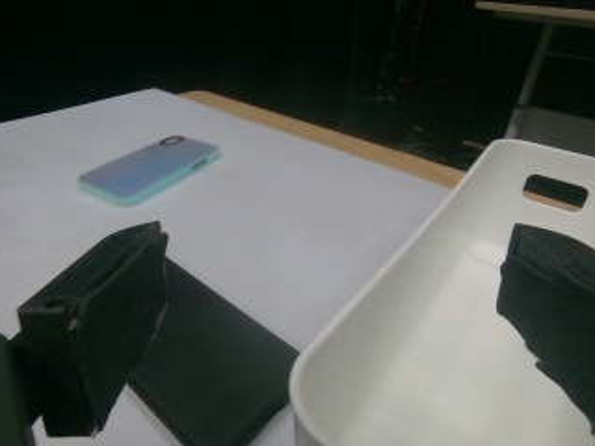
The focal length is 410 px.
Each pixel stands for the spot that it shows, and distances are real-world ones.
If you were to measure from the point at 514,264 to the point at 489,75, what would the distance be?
1857 millimetres

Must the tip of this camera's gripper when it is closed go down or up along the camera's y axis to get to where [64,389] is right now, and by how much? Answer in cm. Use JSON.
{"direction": "down", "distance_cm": 2.0}

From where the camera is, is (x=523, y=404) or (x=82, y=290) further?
(x=523, y=404)

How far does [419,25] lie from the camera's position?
189.6 centimetres

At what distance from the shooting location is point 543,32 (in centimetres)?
136.3

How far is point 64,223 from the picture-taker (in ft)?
1.138

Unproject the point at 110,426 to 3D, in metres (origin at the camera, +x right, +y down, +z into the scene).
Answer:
(-0.094, 0.103, 0.201)

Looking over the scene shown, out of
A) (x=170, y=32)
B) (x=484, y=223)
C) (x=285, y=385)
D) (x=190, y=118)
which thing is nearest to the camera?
(x=285, y=385)

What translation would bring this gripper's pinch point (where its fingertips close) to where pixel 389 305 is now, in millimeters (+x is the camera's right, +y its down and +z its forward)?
(36, 32, 76)

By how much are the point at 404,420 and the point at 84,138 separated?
486 mm

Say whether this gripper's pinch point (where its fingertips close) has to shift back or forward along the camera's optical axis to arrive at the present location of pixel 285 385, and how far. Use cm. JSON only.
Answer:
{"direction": "forward", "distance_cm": 10.4}

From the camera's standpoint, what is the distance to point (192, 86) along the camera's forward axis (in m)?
1.576

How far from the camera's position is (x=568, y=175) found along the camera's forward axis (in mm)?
287

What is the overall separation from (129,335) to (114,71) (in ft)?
4.661

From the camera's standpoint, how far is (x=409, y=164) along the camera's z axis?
51.9cm

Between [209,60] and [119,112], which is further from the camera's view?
[209,60]

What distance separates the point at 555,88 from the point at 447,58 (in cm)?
43.6

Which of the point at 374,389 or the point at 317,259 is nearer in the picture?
the point at 374,389

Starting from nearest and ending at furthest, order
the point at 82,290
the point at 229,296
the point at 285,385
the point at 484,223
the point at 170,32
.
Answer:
1. the point at 82,290
2. the point at 285,385
3. the point at 229,296
4. the point at 484,223
5. the point at 170,32

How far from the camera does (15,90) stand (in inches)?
41.55

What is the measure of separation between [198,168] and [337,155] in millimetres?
168

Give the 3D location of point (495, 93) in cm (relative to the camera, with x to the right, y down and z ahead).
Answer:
(83.3, -54.5, 170.5)

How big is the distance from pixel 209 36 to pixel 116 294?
1.661 metres

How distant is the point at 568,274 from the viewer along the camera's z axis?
72mm

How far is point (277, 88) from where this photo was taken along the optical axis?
1645 millimetres

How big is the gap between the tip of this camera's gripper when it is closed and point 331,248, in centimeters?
22.5

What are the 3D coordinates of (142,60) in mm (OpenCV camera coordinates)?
(-525, -550, 1351)
